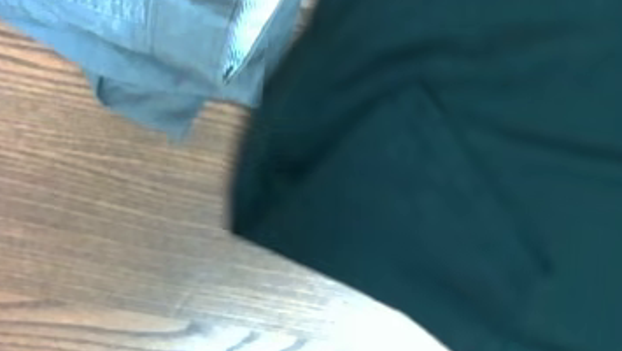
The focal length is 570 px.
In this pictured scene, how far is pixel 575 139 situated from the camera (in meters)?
0.342

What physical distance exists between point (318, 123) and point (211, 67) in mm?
82

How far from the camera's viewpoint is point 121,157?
0.357m

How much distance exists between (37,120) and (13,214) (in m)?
0.059

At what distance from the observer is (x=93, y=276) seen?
36.9 cm

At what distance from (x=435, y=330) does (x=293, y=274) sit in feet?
0.331

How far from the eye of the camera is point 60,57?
13.73 inches

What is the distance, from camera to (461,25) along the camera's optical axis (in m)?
0.336

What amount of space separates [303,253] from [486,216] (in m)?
0.118

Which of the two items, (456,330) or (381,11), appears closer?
(381,11)

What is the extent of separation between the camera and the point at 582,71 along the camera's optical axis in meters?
0.337

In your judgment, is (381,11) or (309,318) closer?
(381,11)

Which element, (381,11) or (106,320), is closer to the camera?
(381,11)

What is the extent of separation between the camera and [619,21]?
332mm

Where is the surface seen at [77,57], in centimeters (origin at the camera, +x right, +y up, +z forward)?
(-11.9, 6.1, 32.0)

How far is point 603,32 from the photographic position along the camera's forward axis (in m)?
0.333

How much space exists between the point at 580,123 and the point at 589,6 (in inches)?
2.79

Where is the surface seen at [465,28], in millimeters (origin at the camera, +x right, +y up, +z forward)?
(92, 87, 336)

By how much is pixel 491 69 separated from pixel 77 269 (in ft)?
0.922

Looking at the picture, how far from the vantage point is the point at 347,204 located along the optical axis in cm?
35.5

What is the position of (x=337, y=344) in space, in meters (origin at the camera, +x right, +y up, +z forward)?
(0.018, -0.112, 0.371)
